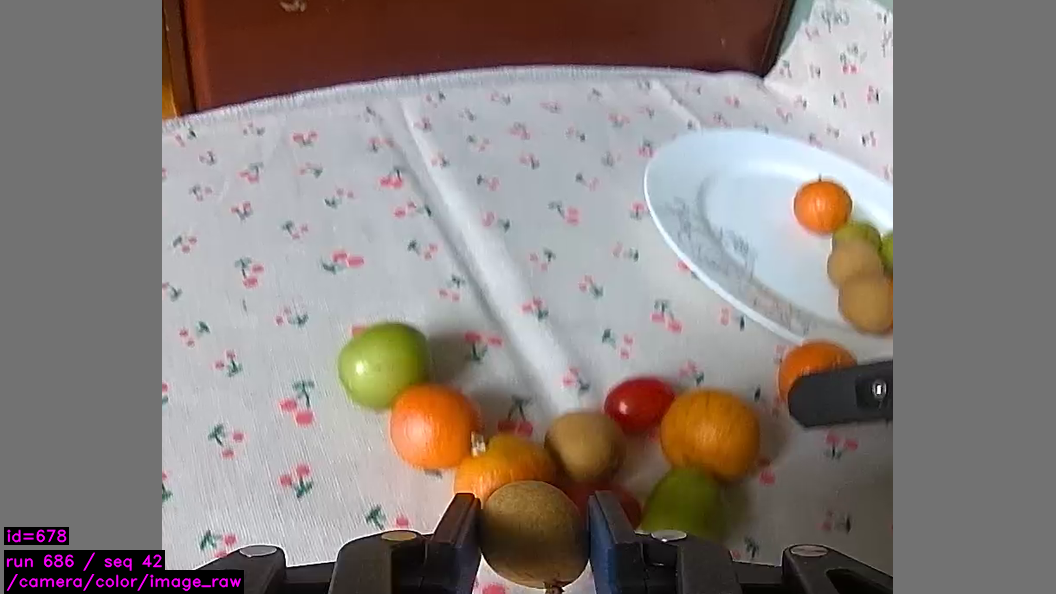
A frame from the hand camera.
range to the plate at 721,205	338 mm
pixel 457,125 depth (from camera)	367 mm
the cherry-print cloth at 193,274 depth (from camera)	255 mm
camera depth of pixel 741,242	315 mm
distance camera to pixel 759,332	272 mm
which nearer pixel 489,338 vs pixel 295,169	pixel 489,338
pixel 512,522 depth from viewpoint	134 mm
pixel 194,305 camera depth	242 mm
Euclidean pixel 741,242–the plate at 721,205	31 mm
